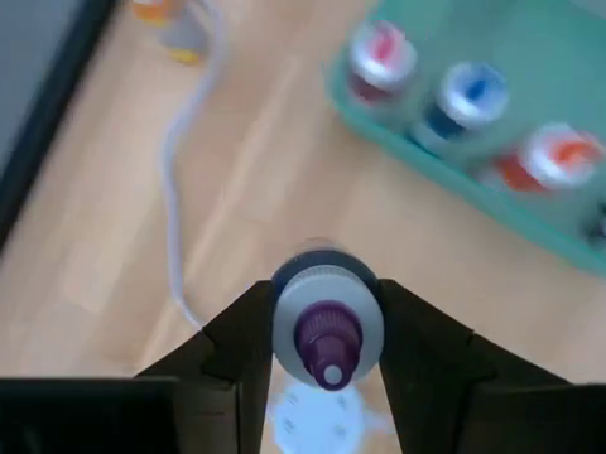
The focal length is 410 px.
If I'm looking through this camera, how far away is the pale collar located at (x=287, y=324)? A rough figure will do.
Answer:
About 92 mm.
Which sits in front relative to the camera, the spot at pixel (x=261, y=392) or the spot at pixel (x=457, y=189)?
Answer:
the spot at pixel (x=261, y=392)
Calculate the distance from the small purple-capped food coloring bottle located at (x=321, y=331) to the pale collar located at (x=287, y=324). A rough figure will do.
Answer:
It comes to 11 mm.
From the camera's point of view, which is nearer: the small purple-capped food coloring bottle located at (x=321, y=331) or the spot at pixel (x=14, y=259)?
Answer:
The closer one is the small purple-capped food coloring bottle located at (x=321, y=331).
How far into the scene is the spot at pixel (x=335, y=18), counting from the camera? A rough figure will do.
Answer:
323 mm from the camera.
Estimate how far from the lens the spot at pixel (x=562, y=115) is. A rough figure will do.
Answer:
313 mm or so.
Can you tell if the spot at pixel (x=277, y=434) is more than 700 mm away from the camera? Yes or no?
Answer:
No
